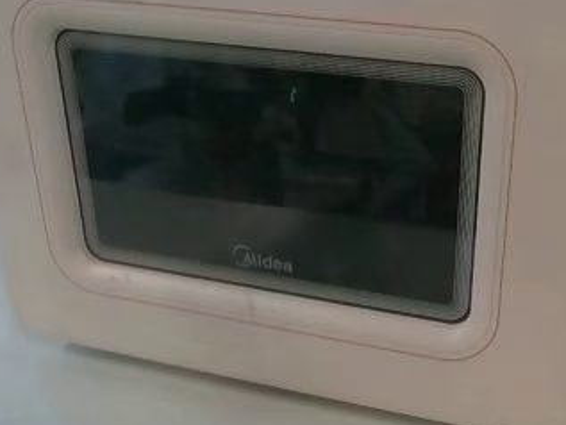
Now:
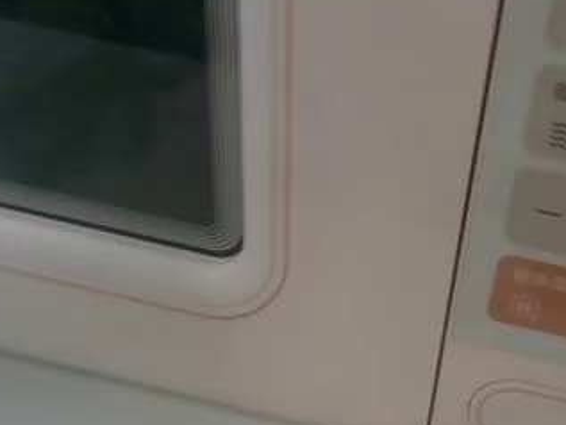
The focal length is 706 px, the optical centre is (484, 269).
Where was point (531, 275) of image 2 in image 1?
out of view
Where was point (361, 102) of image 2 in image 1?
[546, 223]
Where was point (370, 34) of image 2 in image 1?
[552, 188]
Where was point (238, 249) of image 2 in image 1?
[466, 317]
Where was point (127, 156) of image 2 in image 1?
[408, 263]
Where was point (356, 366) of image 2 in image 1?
[537, 388]
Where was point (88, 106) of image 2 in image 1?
[390, 236]
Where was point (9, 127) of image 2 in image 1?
[343, 251]
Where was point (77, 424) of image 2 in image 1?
out of view
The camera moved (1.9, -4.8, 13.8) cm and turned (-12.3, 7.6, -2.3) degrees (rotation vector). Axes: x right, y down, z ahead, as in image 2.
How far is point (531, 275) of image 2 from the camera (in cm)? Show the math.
Match in image 1: out of view, so can't triangulate
Depth by eye ≈ 19.1 cm
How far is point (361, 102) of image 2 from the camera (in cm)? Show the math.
Match in image 1: (546, 223)
Lens distortion: small
Without the rotation = (546, 223) rotated by (12.3, -7.6, 2.3) degrees = (457, 67)
Parallax in x = 457 - 361 = 96 px
Pixels from centre = 457 - 484 = -27 px
Depth = (focal length · move right - pixels from centre · move ahead) / parallax = (706 · 1.9 - (-27) · 13.8) / 96 = (1341.4 - (-372.6)) / 96 = 1714 / 96 = 17.9 cm
